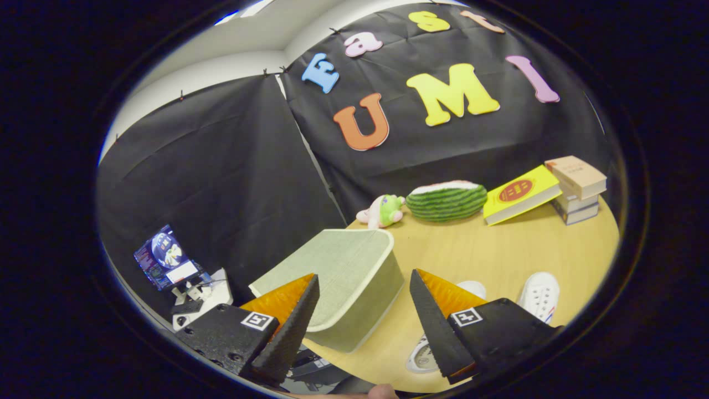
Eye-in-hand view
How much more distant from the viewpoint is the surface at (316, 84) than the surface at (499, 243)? 18.4 inches
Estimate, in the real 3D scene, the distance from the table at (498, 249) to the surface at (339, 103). 38.7 inches
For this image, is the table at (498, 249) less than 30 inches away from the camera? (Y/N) Y
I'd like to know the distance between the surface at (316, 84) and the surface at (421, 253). 43.8 inches
